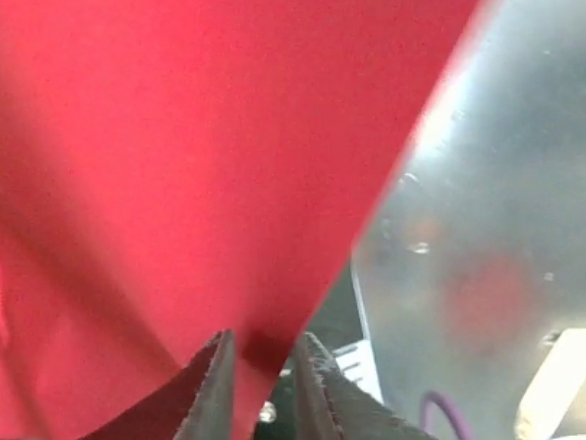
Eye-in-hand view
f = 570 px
### Depth to the spot at pixel x=469, y=275, please. Round it.
16 inches

### Taking depth into account, what's the distance between the spot at pixel x=460, y=178 and the spot at pixel x=515, y=282? Round it.
4 inches

### Can you tell how far the spot at pixel x=553, y=259 is from the camera? Round it.
17 inches

